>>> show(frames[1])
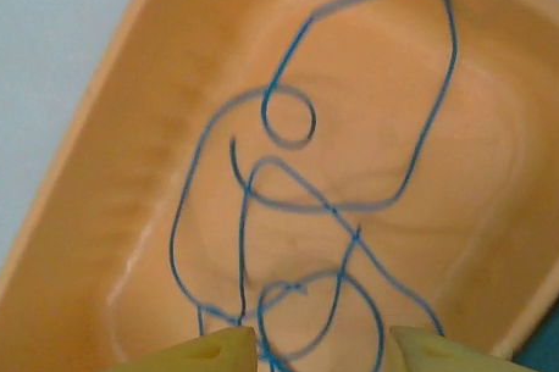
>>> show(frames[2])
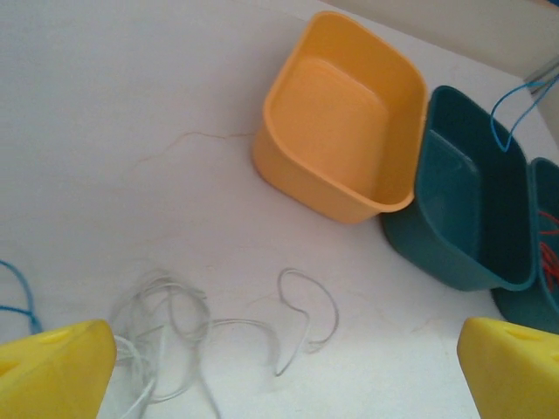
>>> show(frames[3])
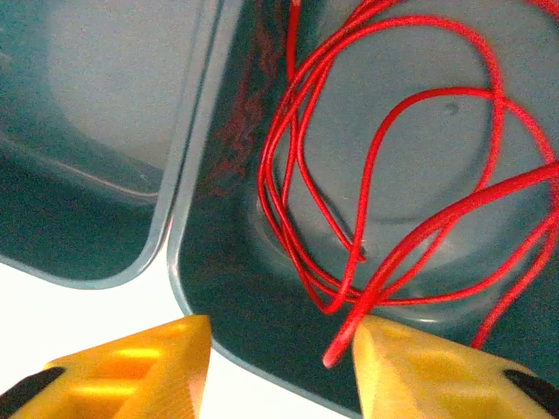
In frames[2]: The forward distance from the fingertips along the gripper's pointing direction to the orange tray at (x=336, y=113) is 358mm.
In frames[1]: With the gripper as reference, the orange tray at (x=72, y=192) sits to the left.
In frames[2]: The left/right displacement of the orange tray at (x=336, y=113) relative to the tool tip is 65mm to the right.
